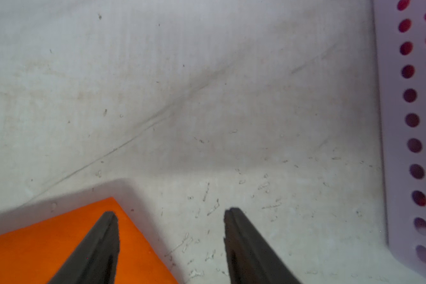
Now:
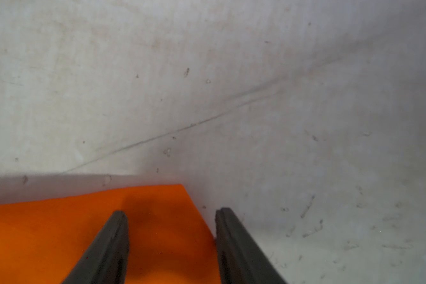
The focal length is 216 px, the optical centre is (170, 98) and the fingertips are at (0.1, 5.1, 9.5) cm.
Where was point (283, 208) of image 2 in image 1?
[190, 197]
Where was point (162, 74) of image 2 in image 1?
[87, 117]
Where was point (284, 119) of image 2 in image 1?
[178, 132]
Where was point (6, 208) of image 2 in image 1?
out of view
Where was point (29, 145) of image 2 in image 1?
out of view
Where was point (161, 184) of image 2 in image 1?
[97, 200]
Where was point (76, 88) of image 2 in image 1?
[22, 140]
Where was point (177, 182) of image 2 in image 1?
[109, 195]
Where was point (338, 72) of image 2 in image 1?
[208, 94]
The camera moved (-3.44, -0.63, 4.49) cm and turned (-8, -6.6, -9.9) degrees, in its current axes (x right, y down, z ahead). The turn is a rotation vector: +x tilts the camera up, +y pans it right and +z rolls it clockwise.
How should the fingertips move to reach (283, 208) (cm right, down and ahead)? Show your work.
Match in image 1: (190, 197)
Lens distortion: small
With the camera's turn undone = (190, 197) rotated by (8, 6.6, 9.9) degrees = (199, 168)
Disparity in x = 199 - 283 = -84 px
Pixels from centre = 199 - 170 = 29 px
Depth = (focal length · move right - pixels from centre · move ahead) / disparity = (216 · (-3.44) - 29 · 4.49) / (-84) = (-743.04 - 130.21) / (-84) = -873.25 / (-84) = 10.4 cm
Right of the camera ≈ 5.5 cm
Down from the camera ≈ 5.0 cm
Offset = (right, down, depth) - fingertips = (5.5, 5.0, 10.4) - (0.1, 5.1, 9.5) = (5.4, -0.1, 0.9) cm
Would the fingertips close on that exact spot? no
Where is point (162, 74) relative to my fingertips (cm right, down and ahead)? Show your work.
Match in image 1: (87, 117)
Lens distortion: small
With the camera's turn undone = (87, 117) rotated by (8, 6.6, 9.9) degrees = (115, 75)
Disparity in x = 115 - 162 = -47 px
Pixels from centre = 115 - 170 = -55 px
Depth = (focal length · move right - pixels from centre · move ahead) / disparity = (216 · (-3.44) - (-55) · 4.49) / (-47) = (-743.04 - (-246.95)) / (-47) = -496.09 / (-47) = 10.6 cm
Right of the camera = (x - centre x) · depth / focal length = (162 - 170) · 10.6 / 216 = -0.4 cm
Down from the camera = (y - centre y) · depth / focal length = (74 - 98) · 10.6 / 216 = -1.2 cm
Offset = (right, down, depth) - fingertips = (-0.4, -1.2, 10.6) - (0.1, 5.1, 9.5) = (-0.5, -6.3, 1.1) cm
Would the fingertips close on that exact spot? no
